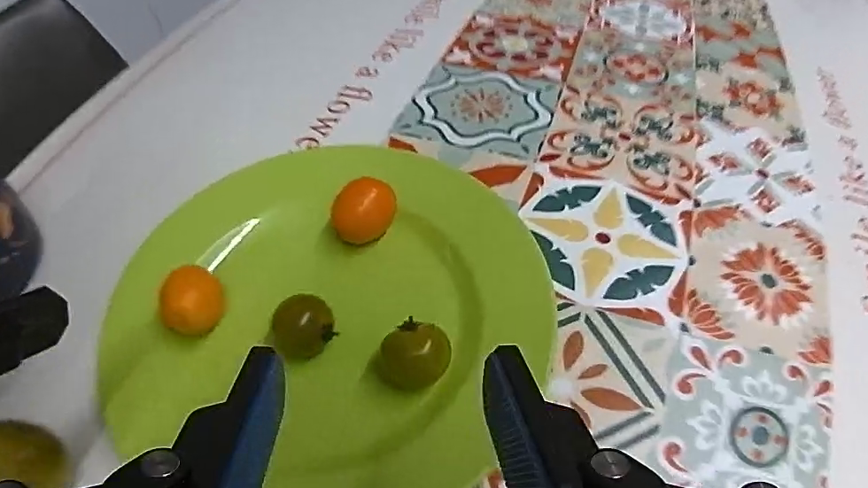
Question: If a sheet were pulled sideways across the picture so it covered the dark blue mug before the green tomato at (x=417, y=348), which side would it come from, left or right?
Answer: Left

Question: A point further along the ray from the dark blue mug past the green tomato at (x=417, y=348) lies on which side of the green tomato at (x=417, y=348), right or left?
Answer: Right

